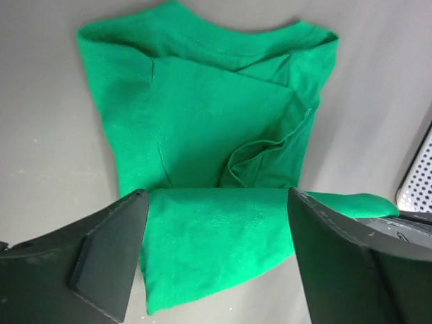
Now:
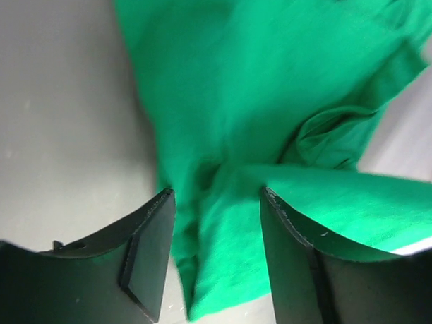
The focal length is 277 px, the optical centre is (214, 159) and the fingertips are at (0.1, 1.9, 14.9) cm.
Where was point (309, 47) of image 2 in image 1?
[219, 102]
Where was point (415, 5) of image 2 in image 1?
[292, 72]
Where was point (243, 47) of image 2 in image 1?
[168, 103]
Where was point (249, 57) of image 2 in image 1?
[174, 109]
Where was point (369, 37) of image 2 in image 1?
[266, 92]
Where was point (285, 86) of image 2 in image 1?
[207, 127]
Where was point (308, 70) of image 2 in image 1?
[226, 117]
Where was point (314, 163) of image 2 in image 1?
[252, 186]
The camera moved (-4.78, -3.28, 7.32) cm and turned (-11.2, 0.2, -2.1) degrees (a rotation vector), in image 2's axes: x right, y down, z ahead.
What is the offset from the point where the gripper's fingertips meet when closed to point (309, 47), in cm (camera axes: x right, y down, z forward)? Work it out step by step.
Match in image 1: (219, 102)
Lens distortion: small
With the camera's turn undone = (219, 102) rotated by (11.2, -0.2, 2.1) degrees = (222, 43)
Shift in x = 222 - 309 = -87 px
Pixels from centre = 222 - 214 = 8 px
Depth = (focal length * move right - pixels from centre * move ahead) / shift = (277 * (-4.78) - 8 * 7.32) / (-87) = (-1324.06 - 58.56) / (-87) = -1382.62 / (-87) = 15.9 cm
Right of the camera = (x - centre x) * depth / focal length = (309 - 214) * 15.9 / 277 = 5.5 cm
Down from the camera = (y - centre y) * depth / focal length = (47 - 159) * 15.9 / 277 = -6.4 cm
Offset = (right, down, depth) - fingertips = (5.5, -6.4, 15.9) - (0.1, 1.9, 14.9) = (5.4, -8.3, 1.0) cm
Would closing now pinch that exact spot? no
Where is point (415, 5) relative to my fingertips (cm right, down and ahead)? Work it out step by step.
Match in image 1: (292, 72)
Lens distortion: small
With the camera's turn undone = (292, 72) rotated by (11.2, -0.2, 2.1) degrees = (302, 11)
Shift in x = 302 - 415 = -113 px
Pixels from centre = 302 - 214 = 88 px
Depth = (focal length * move right - pixels from centre * move ahead) / shift = (277 * (-4.78) - 88 * 7.32) / (-113) = (-1324.06 - 644.16) / (-113) = -1968.22 / (-113) = 17.4 cm
Right of the camera ≈ 12.8 cm
Down from the camera ≈ -9.9 cm
Offset = (right, down, depth) - fingertips = (12.8, -9.9, 17.4) - (0.1, 1.9, 14.9) = (12.7, -11.8, 2.5) cm
Would closing now pinch that exact spot? no
